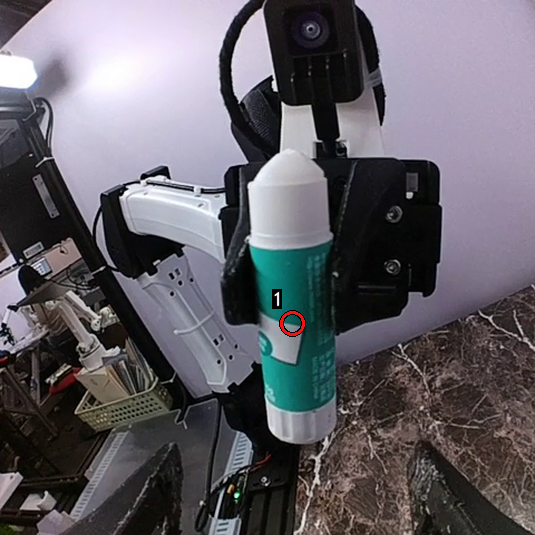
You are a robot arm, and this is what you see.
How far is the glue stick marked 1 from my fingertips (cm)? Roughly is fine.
Roughly 4 centimeters.
